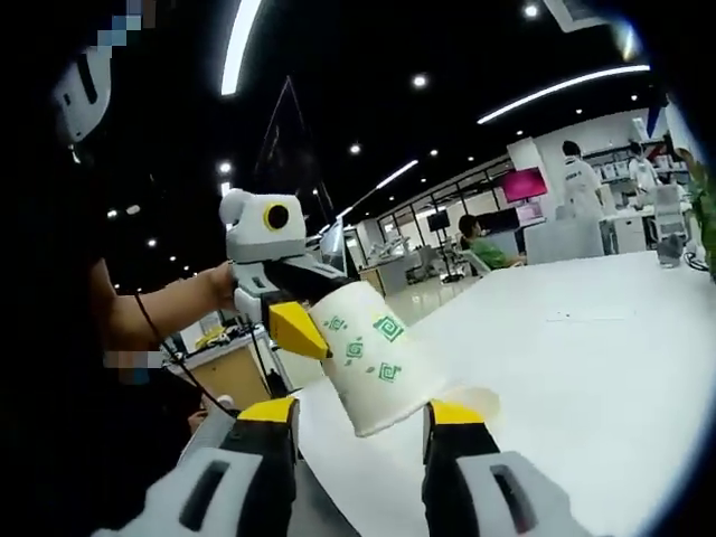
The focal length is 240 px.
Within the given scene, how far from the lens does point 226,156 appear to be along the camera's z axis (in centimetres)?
225.2

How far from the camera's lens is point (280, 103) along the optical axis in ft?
1.695

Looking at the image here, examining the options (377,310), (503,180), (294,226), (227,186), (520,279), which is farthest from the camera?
(227,186)

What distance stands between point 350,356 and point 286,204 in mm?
160

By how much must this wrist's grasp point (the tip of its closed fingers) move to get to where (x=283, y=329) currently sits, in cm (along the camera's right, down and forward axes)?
(-5.8, -2.8, 1.3)

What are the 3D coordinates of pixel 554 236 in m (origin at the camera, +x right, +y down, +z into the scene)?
(0.942, -0.239, 0.824)

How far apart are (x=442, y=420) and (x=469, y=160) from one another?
5.806m

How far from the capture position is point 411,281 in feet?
17.768

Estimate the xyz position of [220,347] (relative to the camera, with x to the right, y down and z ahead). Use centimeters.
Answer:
(-113.0, 50.4, 165.9)

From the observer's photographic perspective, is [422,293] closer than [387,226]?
Yes

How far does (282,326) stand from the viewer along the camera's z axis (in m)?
0.141

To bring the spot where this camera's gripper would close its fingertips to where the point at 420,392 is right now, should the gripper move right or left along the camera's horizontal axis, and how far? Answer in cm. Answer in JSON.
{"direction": "right", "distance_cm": 2.3}

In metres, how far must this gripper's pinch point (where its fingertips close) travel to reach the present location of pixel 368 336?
0.028

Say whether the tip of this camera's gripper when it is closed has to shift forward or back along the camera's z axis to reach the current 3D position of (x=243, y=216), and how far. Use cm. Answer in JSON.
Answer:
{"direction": "forward", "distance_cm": 6.8}

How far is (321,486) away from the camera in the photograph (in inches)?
9.49

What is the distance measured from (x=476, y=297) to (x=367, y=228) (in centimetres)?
534.2

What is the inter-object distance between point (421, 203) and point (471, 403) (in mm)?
6154

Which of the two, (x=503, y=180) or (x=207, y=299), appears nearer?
(x=207, y=299)

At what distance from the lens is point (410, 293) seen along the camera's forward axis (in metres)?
4.833

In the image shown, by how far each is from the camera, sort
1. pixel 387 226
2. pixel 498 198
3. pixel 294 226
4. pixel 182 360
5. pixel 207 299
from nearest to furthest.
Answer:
pixel 294 226 → pixel 207 299 → pixel 182 360 → pixel 498 198 → pixel 387 226

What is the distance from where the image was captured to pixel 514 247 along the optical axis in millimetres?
3581

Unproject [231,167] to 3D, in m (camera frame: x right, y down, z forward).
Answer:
(-1.680, -1.571, 2.494)

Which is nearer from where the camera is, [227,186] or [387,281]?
[227,186]

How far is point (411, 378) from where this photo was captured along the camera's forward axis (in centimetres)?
12.2

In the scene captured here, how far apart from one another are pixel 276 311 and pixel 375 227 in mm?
6036

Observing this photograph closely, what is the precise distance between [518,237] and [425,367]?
14.862 ft

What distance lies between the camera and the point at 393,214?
587.2 cm
